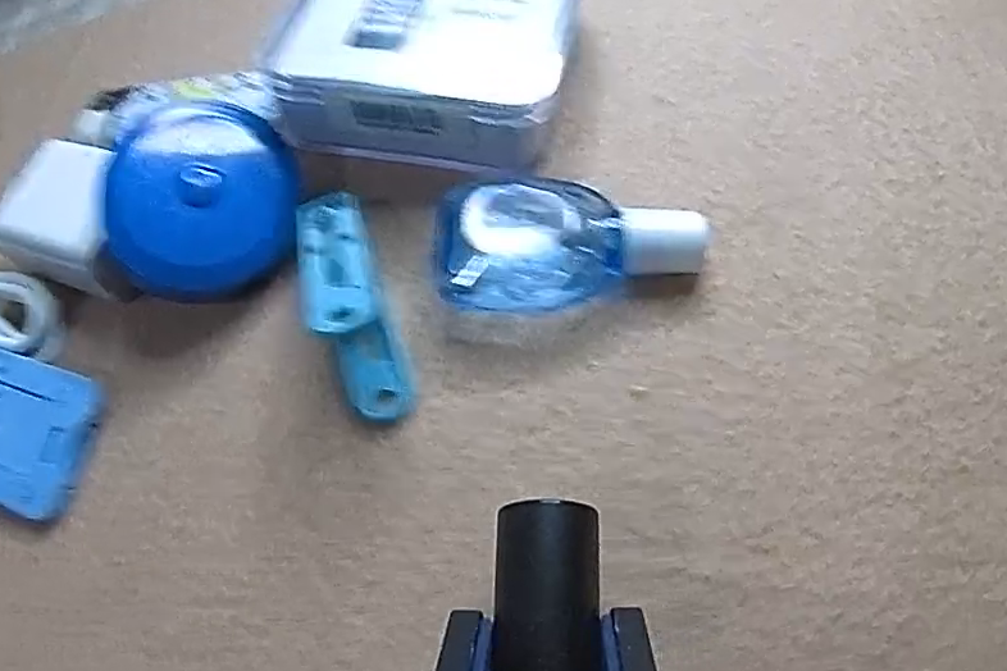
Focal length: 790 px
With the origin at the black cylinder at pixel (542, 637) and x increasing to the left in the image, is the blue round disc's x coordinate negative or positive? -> positive
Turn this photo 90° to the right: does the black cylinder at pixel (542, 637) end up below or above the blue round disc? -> below
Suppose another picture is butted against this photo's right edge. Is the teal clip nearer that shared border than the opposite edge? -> no
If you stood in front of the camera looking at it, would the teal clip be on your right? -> yes
